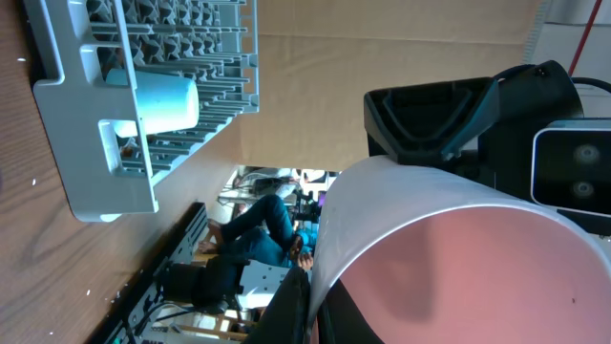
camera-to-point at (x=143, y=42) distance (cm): 44.7
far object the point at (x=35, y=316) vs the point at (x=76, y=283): point at (x=76, y=283)
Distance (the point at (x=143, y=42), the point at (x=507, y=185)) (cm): 48.6
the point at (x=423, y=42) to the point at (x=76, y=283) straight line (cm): 88.2
